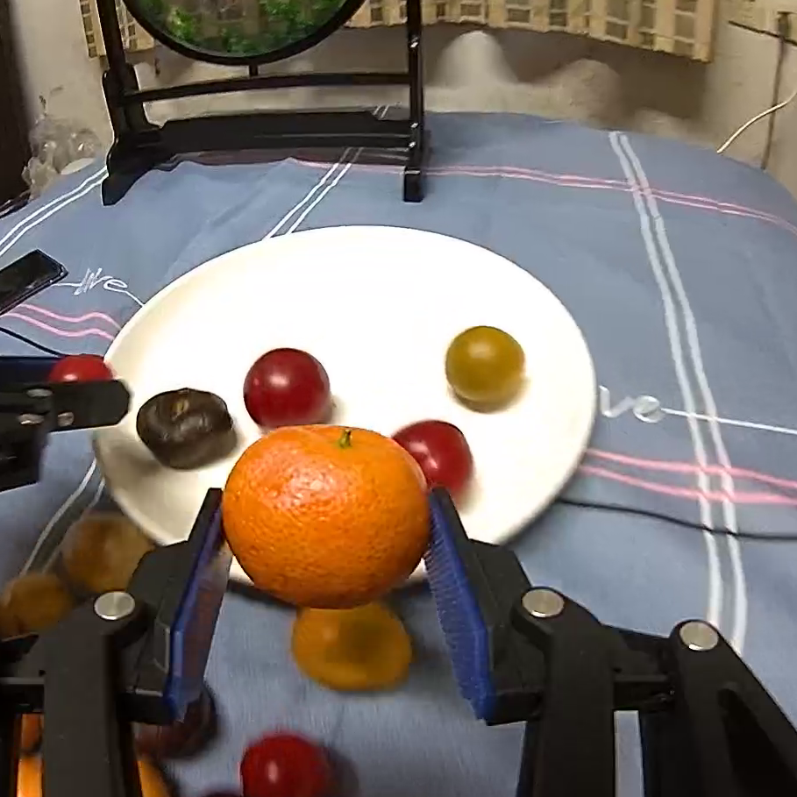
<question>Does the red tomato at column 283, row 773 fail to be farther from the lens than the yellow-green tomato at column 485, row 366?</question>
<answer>yes</answer>
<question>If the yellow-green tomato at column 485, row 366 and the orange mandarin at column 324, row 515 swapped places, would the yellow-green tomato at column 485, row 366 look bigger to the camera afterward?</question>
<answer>yes</answer>
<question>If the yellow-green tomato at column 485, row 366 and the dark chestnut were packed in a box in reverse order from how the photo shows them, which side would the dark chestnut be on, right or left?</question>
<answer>right</answer>
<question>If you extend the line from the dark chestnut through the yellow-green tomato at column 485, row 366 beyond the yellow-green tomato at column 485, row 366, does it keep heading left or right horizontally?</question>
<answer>right</answer>
